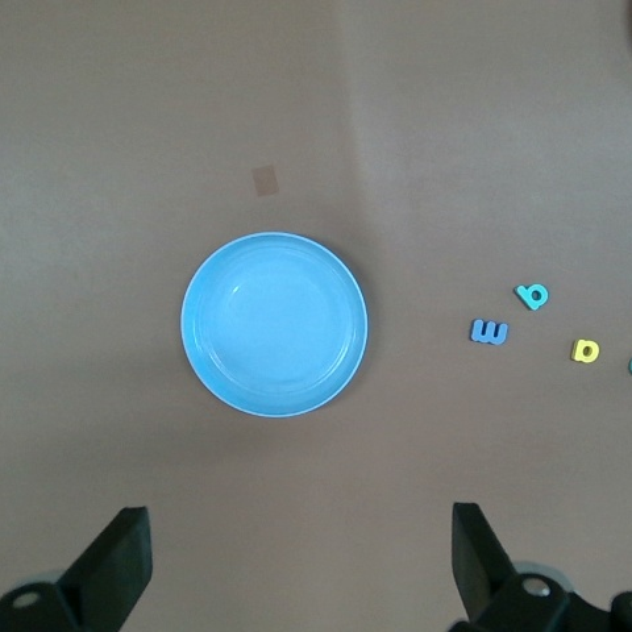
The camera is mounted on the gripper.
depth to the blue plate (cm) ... 56
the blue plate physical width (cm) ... 20
